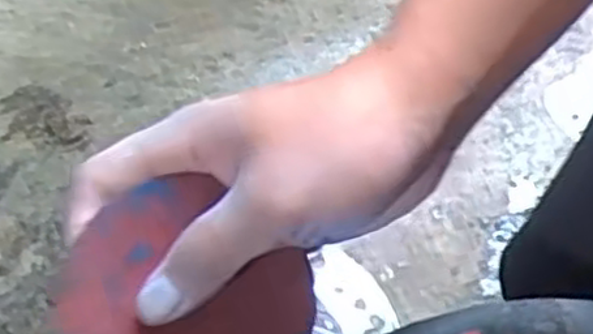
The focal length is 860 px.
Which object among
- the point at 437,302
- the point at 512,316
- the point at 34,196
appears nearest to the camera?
the point at 512,316

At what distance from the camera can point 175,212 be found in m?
0.316

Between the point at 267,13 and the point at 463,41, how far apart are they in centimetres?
49.8

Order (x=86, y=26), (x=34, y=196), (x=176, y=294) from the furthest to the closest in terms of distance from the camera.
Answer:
(x=86, y=26)
(x=34, y=196)
(x=176, y=294)

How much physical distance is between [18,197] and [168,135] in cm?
43.5

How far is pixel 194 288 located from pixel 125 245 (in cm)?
3.2

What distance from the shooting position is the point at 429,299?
2.082 feet

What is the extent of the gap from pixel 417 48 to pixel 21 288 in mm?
462

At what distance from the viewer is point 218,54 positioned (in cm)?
76.9

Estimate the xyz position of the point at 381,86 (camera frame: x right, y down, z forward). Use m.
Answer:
(0.030, -0.029, 0.306)

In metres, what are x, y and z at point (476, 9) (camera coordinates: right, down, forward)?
(0.066, -0.058, 0.312)

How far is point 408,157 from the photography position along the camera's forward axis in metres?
0.303

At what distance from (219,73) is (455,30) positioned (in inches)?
18.36

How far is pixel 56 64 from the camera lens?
30.45 inches

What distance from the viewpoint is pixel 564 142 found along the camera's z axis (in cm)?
69.4

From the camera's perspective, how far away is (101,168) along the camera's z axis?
0.319m

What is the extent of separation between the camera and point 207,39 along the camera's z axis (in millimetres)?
775

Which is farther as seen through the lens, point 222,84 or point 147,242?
point 222,84

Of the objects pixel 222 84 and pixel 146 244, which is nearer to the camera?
pixel 146 244

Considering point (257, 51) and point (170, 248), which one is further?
point (257, 51)

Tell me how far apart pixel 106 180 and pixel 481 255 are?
1.297 feet

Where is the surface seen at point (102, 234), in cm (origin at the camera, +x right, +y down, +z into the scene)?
(-7.0, 2.4, 31.8)

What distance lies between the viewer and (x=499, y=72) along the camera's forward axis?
328mm
